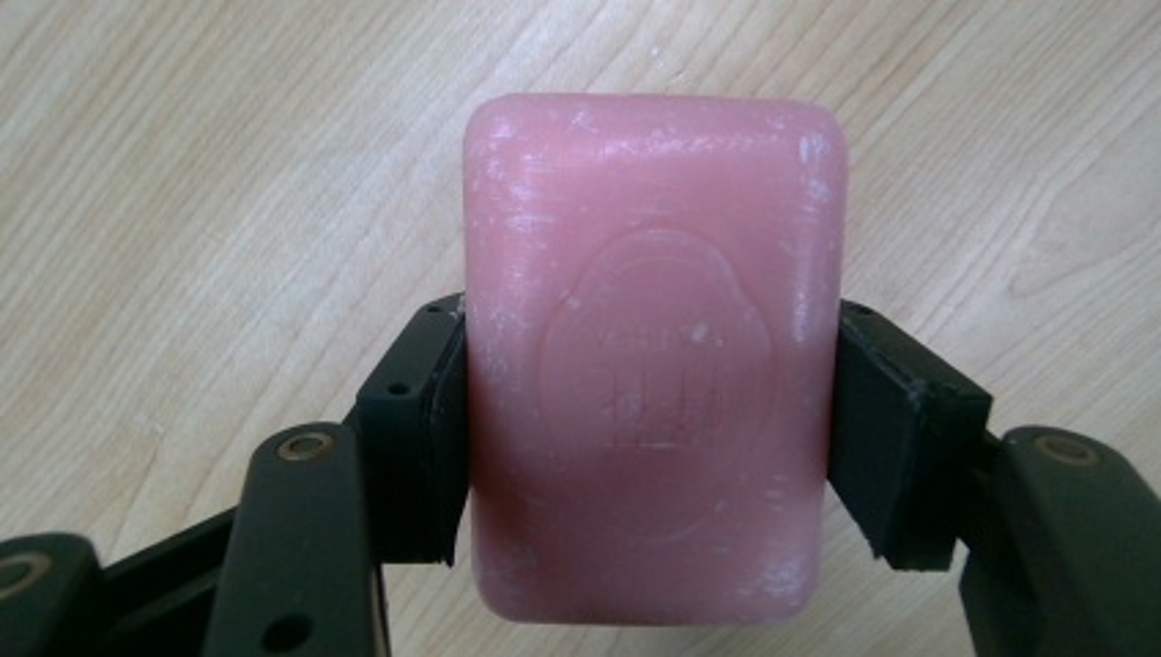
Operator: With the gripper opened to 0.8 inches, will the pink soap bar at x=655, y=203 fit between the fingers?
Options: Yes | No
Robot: No
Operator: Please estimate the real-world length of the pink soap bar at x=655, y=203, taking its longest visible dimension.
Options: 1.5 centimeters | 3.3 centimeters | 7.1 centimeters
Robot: 7.1 centimeters
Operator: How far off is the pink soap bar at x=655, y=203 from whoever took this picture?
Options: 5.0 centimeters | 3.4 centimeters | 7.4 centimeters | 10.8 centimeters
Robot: 7.4 centimeters
